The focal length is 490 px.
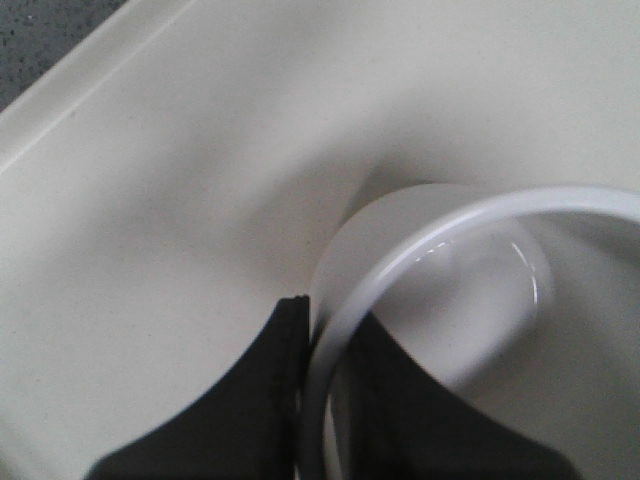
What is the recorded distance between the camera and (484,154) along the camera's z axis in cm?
18.2

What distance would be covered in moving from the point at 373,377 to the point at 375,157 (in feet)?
0.36

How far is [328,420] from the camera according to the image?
10.2cm

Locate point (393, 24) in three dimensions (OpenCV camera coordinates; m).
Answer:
(0.026, -0.070, 0.180)

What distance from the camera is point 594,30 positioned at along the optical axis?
18.4 centimetres

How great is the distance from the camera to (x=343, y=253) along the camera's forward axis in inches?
5.74

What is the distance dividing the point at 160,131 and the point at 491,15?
0.419 feet

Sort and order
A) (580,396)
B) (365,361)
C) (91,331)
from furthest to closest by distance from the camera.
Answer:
(91,331) → (580,396) → (365,361)

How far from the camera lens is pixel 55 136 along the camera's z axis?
0.17 meters

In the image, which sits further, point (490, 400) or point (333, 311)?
point (490, 400)

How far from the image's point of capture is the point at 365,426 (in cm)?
8.0

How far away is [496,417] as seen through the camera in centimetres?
17.2

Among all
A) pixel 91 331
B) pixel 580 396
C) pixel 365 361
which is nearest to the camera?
pixel 365 361

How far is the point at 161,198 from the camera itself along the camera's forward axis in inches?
6.91

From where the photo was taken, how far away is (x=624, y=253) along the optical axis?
0.13m

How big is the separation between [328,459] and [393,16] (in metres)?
0.15

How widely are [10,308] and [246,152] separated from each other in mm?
99

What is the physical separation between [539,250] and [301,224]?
0.08 meters

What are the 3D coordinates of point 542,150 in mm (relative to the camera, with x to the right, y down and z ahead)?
(82, -25, 183)

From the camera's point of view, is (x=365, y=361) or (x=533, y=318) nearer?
(x=365, y=361)

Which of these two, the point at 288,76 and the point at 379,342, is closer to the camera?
the point at 379,342

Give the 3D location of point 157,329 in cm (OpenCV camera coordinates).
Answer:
(-5.8, 4.0, 17.6)

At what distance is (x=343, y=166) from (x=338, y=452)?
103 millimetres
